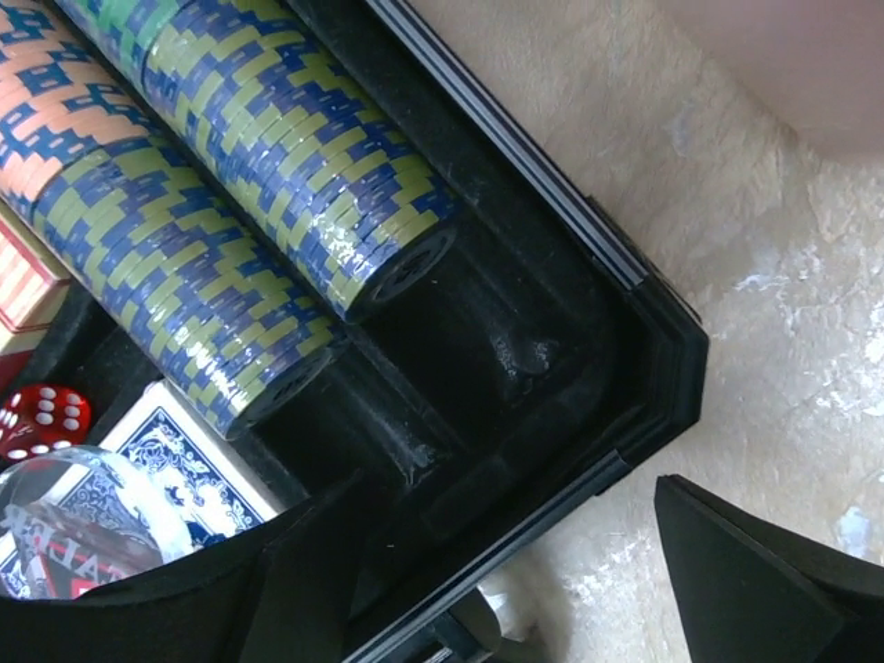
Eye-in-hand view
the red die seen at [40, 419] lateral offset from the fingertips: Left 137 mm
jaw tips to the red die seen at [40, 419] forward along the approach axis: 29 mm
